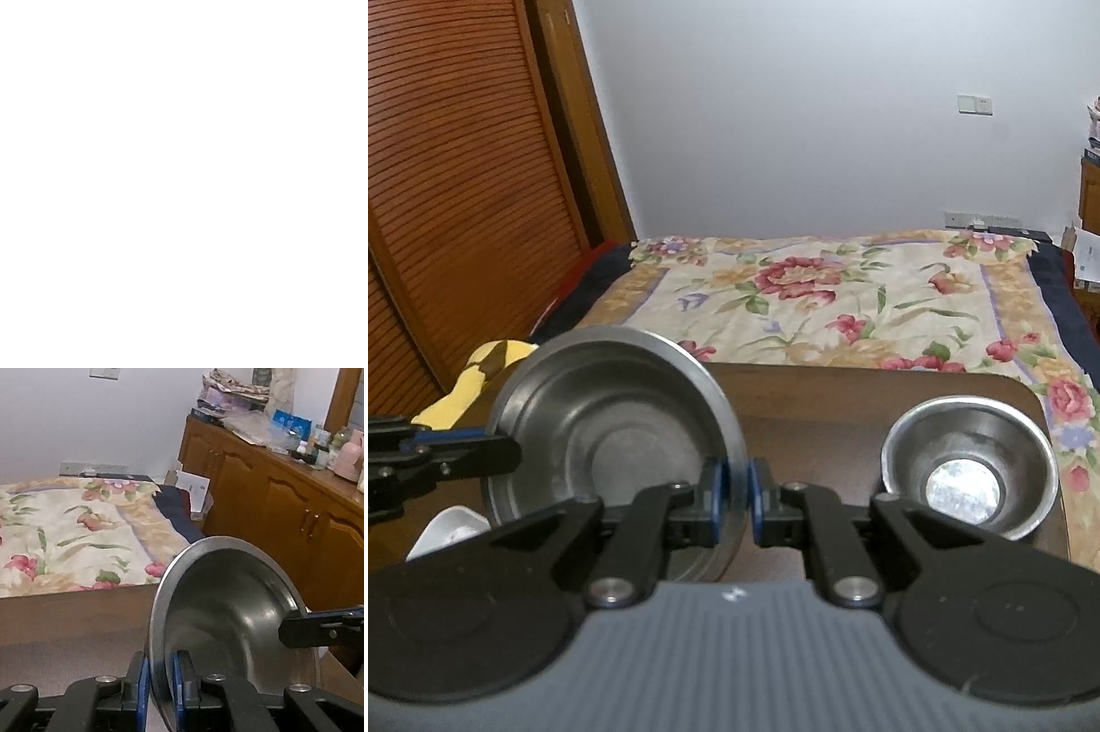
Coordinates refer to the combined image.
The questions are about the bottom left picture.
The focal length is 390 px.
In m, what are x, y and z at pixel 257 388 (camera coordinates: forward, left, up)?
(2.174, -0.463, 0.990)

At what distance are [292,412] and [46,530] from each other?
1.68 m

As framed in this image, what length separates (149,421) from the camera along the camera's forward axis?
2291 millimetres

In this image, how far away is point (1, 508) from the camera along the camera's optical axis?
119.5 centimetres

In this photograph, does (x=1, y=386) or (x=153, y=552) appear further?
(x=1, y=386)

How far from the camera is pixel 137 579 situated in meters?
1.01

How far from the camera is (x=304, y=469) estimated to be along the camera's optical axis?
1678mm

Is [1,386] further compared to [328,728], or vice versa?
[1,386]

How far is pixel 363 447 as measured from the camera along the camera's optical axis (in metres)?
1.58

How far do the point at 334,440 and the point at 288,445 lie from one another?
24.9 cm

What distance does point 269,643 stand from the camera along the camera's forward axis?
0.725 ft

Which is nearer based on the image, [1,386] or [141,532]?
[141,532]

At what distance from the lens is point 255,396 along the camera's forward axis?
214.9 cm

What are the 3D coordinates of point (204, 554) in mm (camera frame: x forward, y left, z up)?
(196, -12, -2)

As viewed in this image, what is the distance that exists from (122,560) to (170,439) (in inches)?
60.67

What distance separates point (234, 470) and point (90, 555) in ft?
3.87

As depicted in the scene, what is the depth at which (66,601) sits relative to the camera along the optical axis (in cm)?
43.4
